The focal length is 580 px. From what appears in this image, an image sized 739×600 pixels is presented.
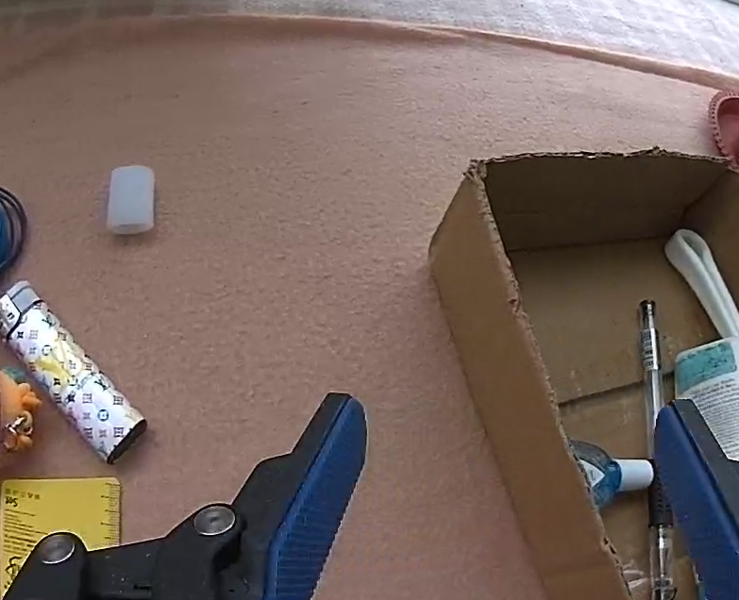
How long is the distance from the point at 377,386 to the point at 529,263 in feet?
0.32

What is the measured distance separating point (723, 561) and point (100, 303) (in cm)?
22.9

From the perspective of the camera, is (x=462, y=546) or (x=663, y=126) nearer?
(x=462, y=546)

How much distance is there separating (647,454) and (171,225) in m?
0.23

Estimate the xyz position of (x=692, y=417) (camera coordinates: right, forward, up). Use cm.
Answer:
(5.9, 9.4, -2.3)

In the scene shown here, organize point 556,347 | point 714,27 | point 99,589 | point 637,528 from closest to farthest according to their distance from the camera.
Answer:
point 99,589, point 637,528, point 556,347, point 714,27

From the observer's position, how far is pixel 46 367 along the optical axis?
197 mm

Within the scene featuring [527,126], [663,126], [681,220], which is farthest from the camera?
[663,126]

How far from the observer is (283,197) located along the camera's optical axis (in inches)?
10.54

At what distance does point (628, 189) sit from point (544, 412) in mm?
138

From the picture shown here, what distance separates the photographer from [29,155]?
0.25 metres

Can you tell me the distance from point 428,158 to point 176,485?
201mm

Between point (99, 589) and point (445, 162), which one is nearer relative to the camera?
point (99, 589)

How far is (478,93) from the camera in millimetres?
332

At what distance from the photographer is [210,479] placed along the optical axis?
0.20m

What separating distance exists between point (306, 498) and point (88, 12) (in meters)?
0.34

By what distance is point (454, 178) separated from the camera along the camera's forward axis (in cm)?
29.4

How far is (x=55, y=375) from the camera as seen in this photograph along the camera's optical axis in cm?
19.7

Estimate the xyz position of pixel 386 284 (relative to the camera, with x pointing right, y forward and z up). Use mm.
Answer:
(7, 257, 7)

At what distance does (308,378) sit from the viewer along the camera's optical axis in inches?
9.03

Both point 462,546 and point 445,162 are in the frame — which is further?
point 445,162

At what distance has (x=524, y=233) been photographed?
0.26 m

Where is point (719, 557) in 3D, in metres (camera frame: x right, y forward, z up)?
(0.049, 0.069, -0.040)
